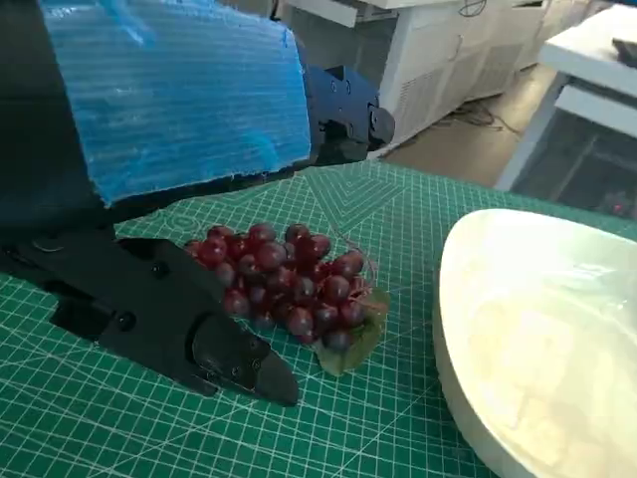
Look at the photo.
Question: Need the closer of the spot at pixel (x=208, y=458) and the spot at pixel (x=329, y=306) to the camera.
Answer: The spot at pixel (x=208, y=458) is closer to the camera.

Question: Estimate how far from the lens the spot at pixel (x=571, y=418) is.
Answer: The depth is 0.253 m.

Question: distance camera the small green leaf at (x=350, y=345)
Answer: I'd say 0.256 m.

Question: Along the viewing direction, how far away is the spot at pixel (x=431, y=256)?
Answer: Somewhere near 0.357 m.

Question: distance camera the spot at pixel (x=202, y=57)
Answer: Depth: 0.060 m.

